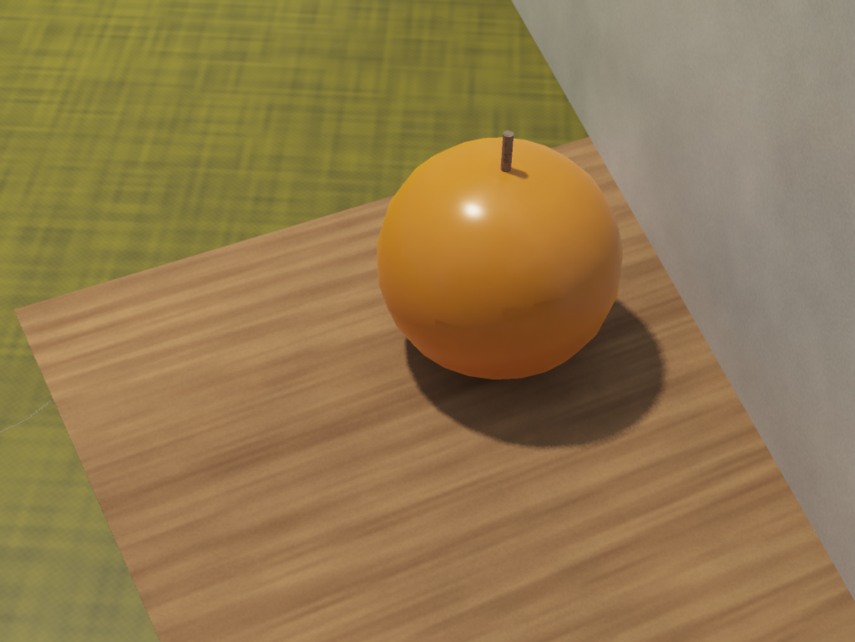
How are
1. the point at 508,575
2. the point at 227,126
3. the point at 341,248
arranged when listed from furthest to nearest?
the point at 227,126, the point at 341,248, the point at 508,575

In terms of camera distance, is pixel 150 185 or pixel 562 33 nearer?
pixel 150 185

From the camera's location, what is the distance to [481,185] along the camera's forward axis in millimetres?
338

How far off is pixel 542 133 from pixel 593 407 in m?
0.11

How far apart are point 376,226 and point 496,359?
8.3 cm

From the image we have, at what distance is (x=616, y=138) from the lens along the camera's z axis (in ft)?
1.38

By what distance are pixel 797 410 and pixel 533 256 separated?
0.07m

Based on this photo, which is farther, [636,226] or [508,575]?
[636,226]

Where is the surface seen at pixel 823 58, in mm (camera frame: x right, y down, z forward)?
(80, -53, 297)

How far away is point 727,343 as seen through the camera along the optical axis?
36.8 centimetres

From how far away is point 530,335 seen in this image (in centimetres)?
33.8

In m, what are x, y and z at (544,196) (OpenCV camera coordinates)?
(0.027, -0.029, 0.337)

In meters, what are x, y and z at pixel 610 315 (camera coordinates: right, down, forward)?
(0.049, -0.001, 0.387)

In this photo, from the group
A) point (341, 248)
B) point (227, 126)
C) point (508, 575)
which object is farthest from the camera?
point (227, 126)

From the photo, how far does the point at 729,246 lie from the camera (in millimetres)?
357

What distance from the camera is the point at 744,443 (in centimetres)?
35.6

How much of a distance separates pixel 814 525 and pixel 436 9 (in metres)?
0.24

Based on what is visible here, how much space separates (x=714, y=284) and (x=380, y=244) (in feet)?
0.28

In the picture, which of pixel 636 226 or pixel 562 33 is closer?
pixel 636 226

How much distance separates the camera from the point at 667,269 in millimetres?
400

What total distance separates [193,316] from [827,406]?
0.16 metres

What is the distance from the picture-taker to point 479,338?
13.32 inches

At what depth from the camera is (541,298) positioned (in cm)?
33.4
